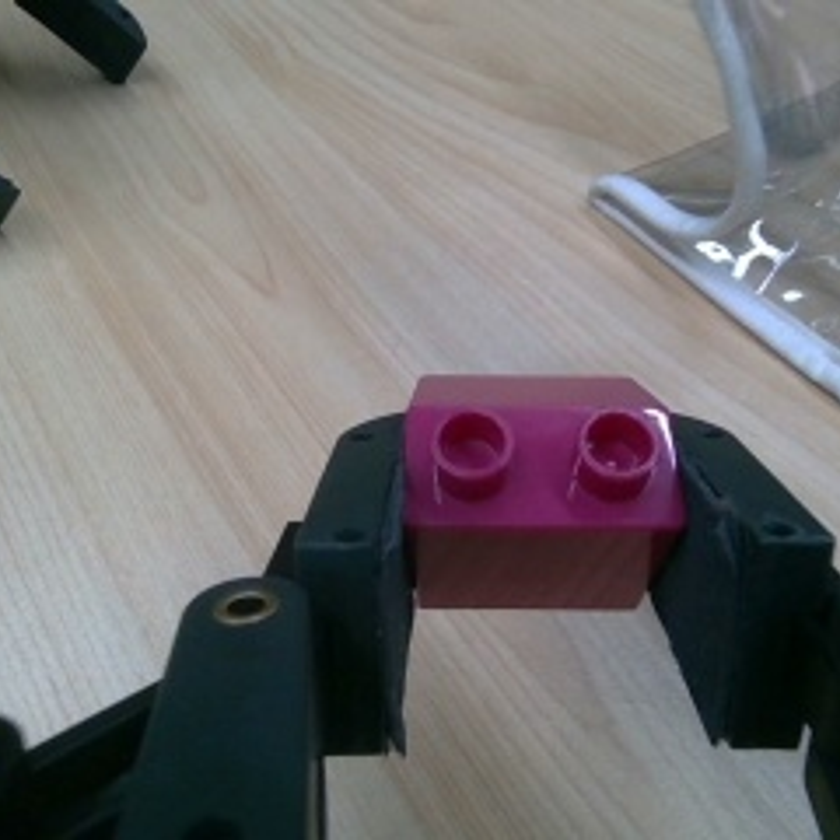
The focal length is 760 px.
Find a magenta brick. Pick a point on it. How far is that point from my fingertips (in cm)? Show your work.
Where the fingertips would meet: pixel (527, 464), depth ≈ 11.2 cm
Magenta brick: pixel (544, 481), depth ≈ 8.5 cm
Ahead = object depth - fingertip depth = 8.5 - 11.2 = -2.7 cm
Right of the fingertips ≈ 0.0 cm
Down from the fingertips ≈ 0.0 cm
Total distance = √(ahead² + right² + down²) = √((-2.7)² + 0.0² + 0.0²) = 2.7 cm
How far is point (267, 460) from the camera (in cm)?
18.1
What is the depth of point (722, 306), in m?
0.21
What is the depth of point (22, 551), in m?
0.17
